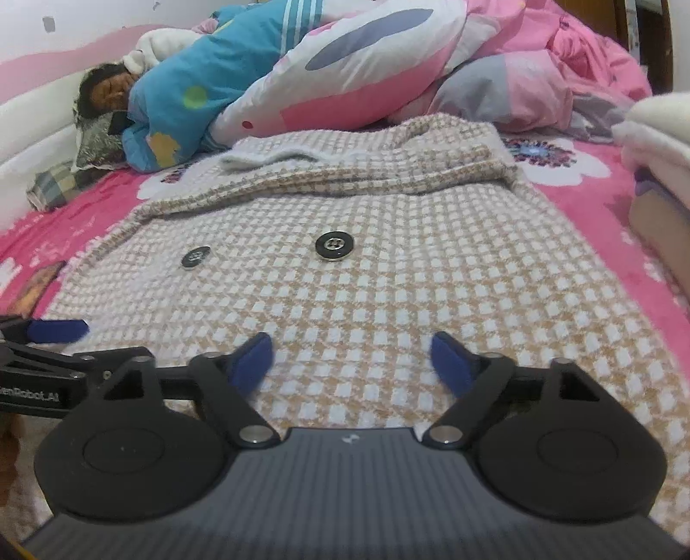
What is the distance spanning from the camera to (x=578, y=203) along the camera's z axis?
0.777 feet

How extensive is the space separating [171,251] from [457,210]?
0.710 feet

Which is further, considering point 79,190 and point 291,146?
point 79,190

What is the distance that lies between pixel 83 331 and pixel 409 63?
0.512 m

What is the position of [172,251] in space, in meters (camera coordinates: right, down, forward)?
(-0.139, -0.018, 0.225)

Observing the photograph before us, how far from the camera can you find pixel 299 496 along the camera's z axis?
0.043 metres

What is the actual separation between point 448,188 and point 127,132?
2.561 ft

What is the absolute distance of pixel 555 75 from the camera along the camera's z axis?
356 millimetres

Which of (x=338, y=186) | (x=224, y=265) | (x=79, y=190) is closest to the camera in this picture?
(x=224, y=265)

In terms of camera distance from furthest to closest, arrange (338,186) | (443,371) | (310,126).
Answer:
(310,126) → (338,186) → (443,371)

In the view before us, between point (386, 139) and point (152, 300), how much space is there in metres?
0.289

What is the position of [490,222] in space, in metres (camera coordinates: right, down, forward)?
(0.089, -0.033, 0.192)

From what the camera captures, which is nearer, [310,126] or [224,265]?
[224,265]

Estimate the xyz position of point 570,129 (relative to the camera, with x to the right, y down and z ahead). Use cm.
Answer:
(34.9, -23.0, 38.8)

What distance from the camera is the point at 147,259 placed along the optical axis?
226mm

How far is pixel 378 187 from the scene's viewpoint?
252 millimetres

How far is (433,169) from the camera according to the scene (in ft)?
0.853

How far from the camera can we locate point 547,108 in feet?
1.215

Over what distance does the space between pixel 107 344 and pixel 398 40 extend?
20.53 inches

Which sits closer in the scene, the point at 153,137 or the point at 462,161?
the point at 462,161

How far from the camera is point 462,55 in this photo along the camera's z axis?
412mm

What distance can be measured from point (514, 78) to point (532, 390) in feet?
1.581

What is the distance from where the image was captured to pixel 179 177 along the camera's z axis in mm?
508
